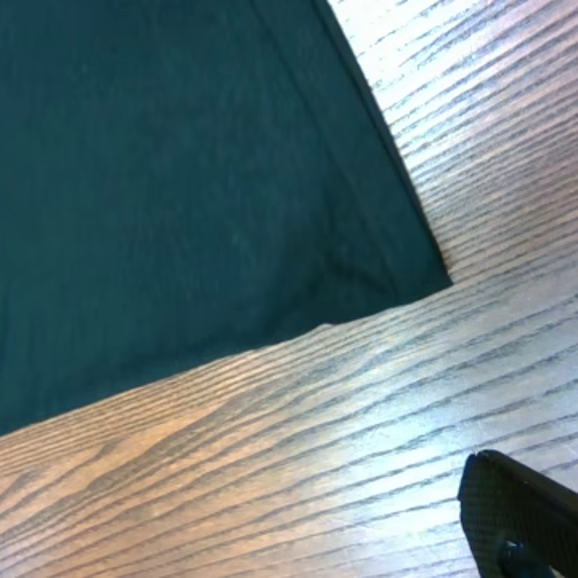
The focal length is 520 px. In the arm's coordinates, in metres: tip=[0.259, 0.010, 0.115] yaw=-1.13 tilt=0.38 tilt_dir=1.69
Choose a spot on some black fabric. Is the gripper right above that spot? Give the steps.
Black fabric: at (58, 198)
Spot straight below the gripper: (331, 287)
Gap right in the image ~ -0.130 m
Gap up in the image ~ 0.027 m
Image right, in the arm's axes = (cos(yaw), sin(yaw)) = (cos(-1.13), sin(-1.13)) = (0.427, -0.904)
Image up, in the arm's axes = (-sin(yaw), cos(yaw)) = (0.904, 0.427)
Move = gap right * image right + gap up * image up = -0.130 * (0.427, -0.904) + 0.027 * (0.904, 0.427) = (-0.031, 0.129) m
Target = tip + move = (0.259, 0.010) + (-0.031, 0.129) = (0.228, 0.139) m
Distance to move = sqrt((-0.031)**2 + 0.129**2) = 0.133 m
Lined up (within 0.02 m)? 0.133 >= 0.02, so no
